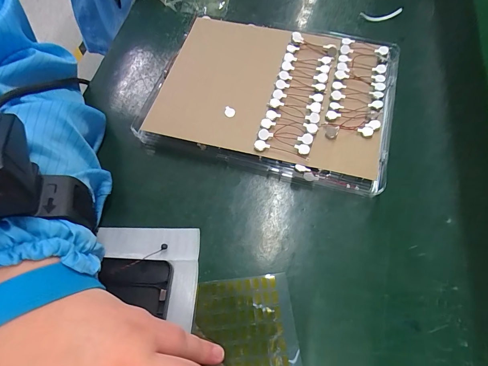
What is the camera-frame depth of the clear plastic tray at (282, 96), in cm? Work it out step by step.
Opposite edges: (155, 82), (391, 128)
Physical size parallel to the image plane ≈ 22.6 cm
Size in pixels = sqrt((391 - 155)^2 + (128 - 82)^2) = 240 px
Focal length ≈ 300 px
Depth = focal length * physical size / size in pixels = 300 * 22.6 / 240 = 28.2 cm
